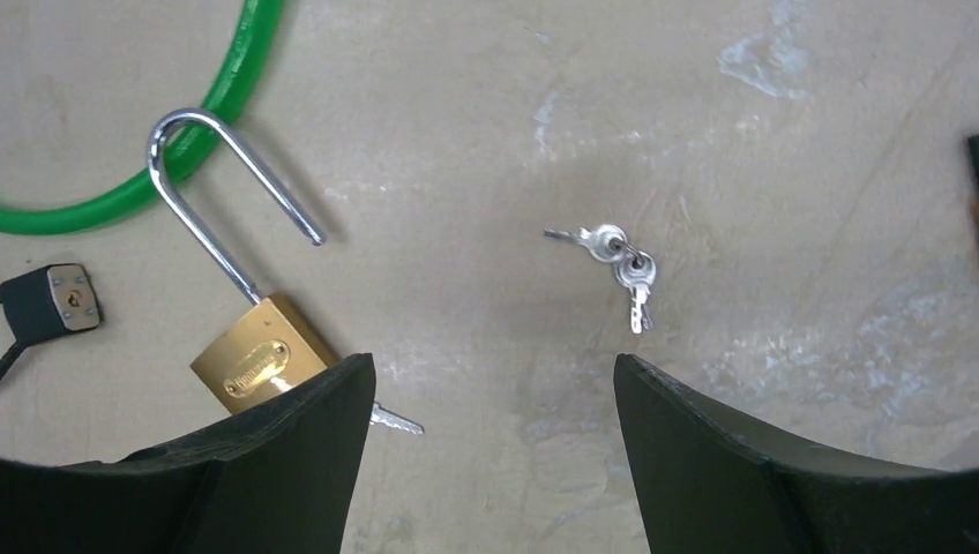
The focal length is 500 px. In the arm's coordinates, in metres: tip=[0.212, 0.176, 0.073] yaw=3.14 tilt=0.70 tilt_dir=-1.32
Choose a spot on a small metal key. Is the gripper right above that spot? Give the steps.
Small metal key: at (634, 268)
Where the gripper would land: (525, 325)
Offset right in the image ≈ 0.043 m
Offset up in the image ≈ 0.025 m
Image right, in the arm's axes = (cos(yaw), sin(yaw)) = (cos(3.14), sin(3.14)) = (-1.000, 0.002)
Image up, in the arm's axes = (-sin(yaw), cos(yaw)) = (-0.002, -1.000)
Move = offset right × image right + offset up × image up = 0.043 × (-1.000, 0.002) + 0.025 × (-0.002, -1.000) = (-0.043, -0.025) m
New position = tip + move = (0.212, 0.176) + (-0.043, -0.025) = (0.169, 0.151) m
Distance to move = √((-0.043)² + (-0.025)²) = 0.050 m
Lined up (within 0.02 m)? 0.050 ≥ 0.02, so no
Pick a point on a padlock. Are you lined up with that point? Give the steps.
Padlock: at (270, 352)
Where the gripper would land: (525, 325)
Offset right in the image ≈ -0.109 m
Offset up in the image ≈ -0.012 m
Image right, in the arm's axes = (cos(yaw), sin(yaw)) = (cos(3.14), sin(3.14)) = (-1.000, 0.002)
Image up, in the arm's axes = (-sin(yaw), cos(yaw)) = (-0.002, -1.000)
Move = offset right × image right + offset up × image up = -0.109 × (-1.000, 0.002) + (-0.012) × (-0.002, -1.000) = (0.109, 0.012) m
New position = tip + move = (0.212, 0.176) + (0.109, 0.012) = (0.321, 0.188) m
Distance to move = √(0.109² + 0.012²) = 0.110 m
Lined up (within 0.02 m)? 0.110 ≥ 0.02, so no
